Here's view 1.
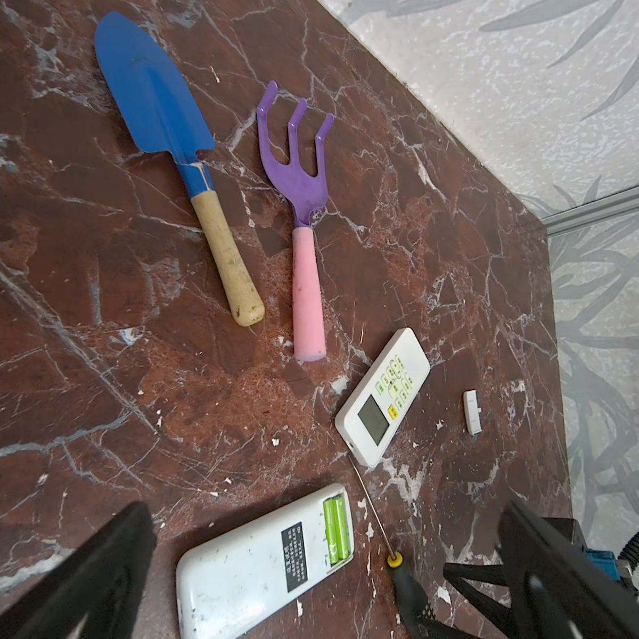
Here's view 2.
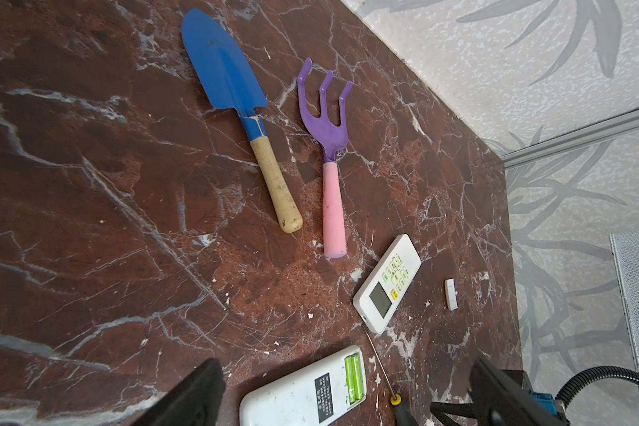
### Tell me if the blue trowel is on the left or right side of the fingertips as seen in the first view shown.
left

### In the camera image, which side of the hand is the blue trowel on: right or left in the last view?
left

